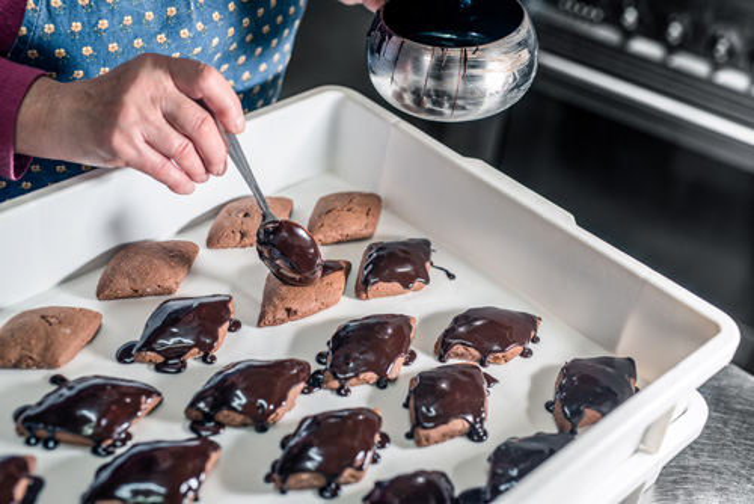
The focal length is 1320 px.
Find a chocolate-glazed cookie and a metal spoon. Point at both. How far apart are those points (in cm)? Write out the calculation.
Chocolate-glazed cookie: at (86, 412), depth ≈ 71.4 cm
Metal spoon: at (279, 234), depth ≈ 80.8 cm
Gap across the image ≈ 13.8 cm
Depth gap = 80.8 - 71.4 = 9.4 cm
Total distance = sqrt(gap across the image^2 + depth gap^2) = sqrt(13.8^2 + 9.4^2) = 16.7 cm
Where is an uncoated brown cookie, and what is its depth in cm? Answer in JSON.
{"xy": [147, 269], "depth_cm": 81.1}
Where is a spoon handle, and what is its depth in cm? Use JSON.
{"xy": [248, 174], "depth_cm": 80.4}
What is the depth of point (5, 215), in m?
0.767
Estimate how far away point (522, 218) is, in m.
0.822
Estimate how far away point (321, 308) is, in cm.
81.6
